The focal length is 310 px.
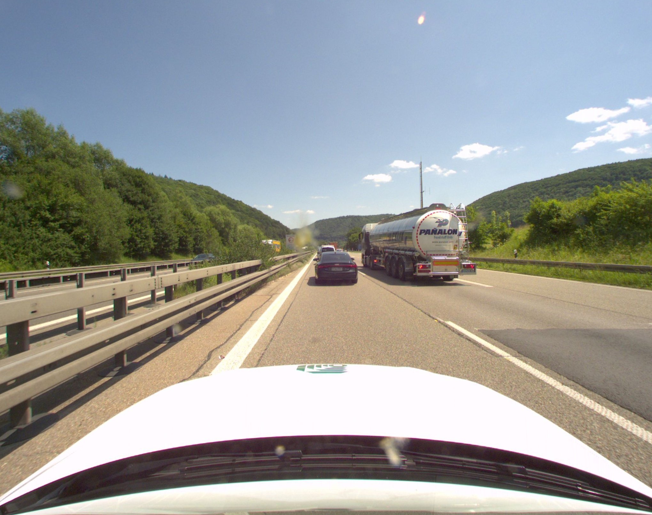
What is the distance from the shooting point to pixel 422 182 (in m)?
65.2

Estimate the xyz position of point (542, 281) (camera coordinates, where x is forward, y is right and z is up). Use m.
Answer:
(13.67, 9.28, -1.02)

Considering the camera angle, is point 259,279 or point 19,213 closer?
point 259,279

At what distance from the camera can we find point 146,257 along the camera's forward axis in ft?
140

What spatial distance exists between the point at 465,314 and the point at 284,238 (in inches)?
1377

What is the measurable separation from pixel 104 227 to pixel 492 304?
3462cm

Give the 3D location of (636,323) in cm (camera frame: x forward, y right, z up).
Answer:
(624, 600, -126)

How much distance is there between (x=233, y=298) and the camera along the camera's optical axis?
364 inches

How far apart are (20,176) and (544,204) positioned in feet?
147

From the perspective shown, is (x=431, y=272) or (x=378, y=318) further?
(x=431, y=272)

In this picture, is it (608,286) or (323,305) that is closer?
(323,305)

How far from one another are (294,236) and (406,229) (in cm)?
2822

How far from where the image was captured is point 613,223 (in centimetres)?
1870

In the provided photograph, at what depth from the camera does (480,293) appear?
10.4m

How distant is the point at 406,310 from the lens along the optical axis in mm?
7747

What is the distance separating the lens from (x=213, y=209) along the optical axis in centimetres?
7828

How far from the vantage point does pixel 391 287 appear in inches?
486

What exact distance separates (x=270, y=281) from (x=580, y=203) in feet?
76.2

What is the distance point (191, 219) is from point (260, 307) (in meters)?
57.1

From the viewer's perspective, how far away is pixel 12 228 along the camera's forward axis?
2483cm

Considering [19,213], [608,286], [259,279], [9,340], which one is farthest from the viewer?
[19,213]

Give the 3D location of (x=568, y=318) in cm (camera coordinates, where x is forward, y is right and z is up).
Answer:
(682, 516, -127)

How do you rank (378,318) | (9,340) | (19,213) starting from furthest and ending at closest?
(19,213), (378,318), (9,340)
